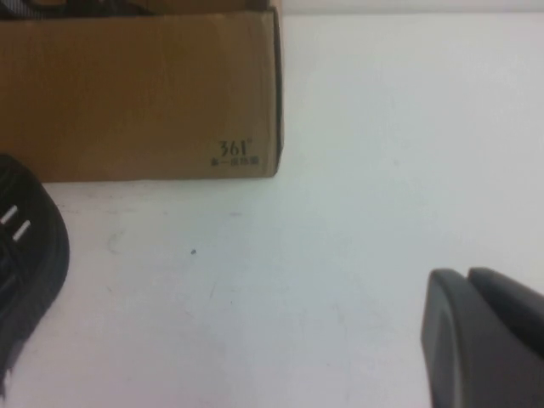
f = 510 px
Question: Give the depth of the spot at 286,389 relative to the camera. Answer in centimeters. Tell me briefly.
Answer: That's 26.3 cm.

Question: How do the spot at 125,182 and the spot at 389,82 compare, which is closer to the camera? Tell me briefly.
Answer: The spot at 125,182 is nearer the lens.

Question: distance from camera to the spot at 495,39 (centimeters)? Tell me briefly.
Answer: Roughly 64.1 cm.

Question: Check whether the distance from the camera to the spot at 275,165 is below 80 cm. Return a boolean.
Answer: True

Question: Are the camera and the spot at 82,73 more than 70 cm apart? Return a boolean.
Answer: False

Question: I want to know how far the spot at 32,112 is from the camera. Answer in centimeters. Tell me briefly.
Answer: 37.4 cm, roughly.

